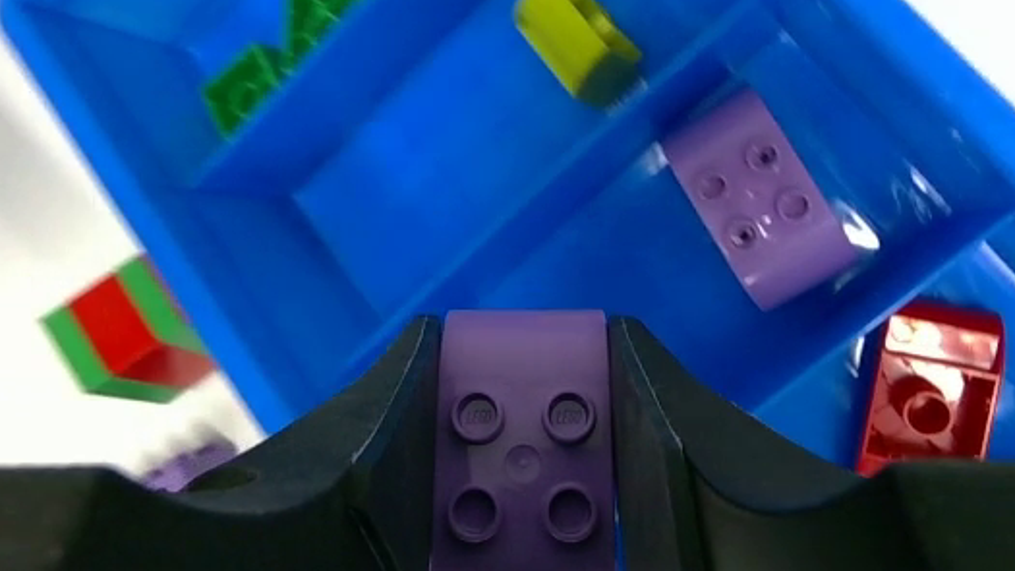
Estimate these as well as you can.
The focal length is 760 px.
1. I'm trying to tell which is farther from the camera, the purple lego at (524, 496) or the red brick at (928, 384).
red brick
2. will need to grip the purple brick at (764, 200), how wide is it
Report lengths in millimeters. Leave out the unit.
31
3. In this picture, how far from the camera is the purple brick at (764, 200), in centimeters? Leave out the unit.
21.3
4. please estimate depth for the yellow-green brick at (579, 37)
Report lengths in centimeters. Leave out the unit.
22.2
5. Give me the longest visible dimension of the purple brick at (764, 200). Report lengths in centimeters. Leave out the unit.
5.7
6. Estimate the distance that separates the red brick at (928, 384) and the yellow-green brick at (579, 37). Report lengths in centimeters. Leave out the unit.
14.2
